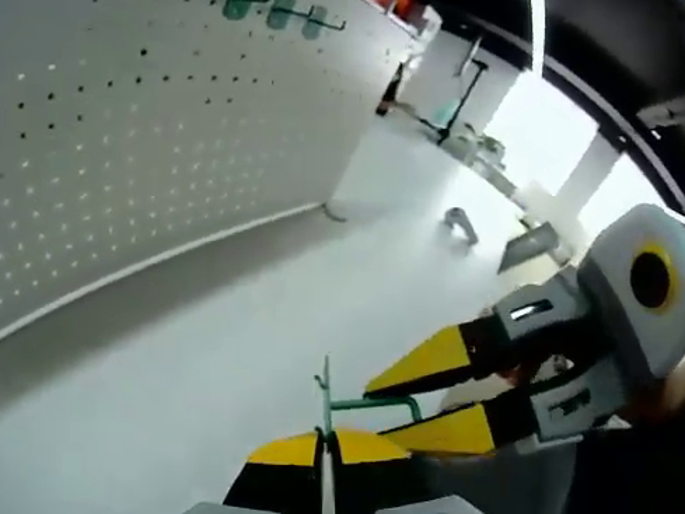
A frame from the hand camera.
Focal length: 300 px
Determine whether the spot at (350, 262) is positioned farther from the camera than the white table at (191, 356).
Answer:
Yes.
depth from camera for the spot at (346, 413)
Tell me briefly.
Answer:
Estimated at 0.289 metres.
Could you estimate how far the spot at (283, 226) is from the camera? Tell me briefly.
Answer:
That's 0.485 metres.
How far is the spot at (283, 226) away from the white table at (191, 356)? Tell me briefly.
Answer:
They're about 0.274 metres apart.
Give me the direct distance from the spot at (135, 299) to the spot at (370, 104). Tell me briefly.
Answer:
approx 0.456 metres
